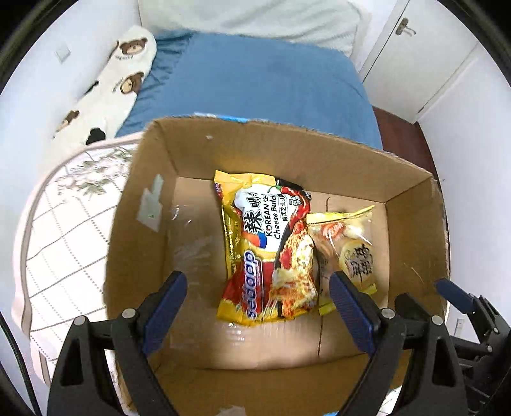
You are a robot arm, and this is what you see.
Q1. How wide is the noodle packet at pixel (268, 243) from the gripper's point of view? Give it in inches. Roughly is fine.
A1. Approx. 4 inches

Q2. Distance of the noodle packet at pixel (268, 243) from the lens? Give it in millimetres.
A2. Approx. 192 millimetres

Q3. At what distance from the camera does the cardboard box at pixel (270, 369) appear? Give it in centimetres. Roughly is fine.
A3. Approx. 19 centimetres

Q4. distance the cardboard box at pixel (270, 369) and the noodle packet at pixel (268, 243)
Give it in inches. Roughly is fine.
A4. Approx. 6 inches

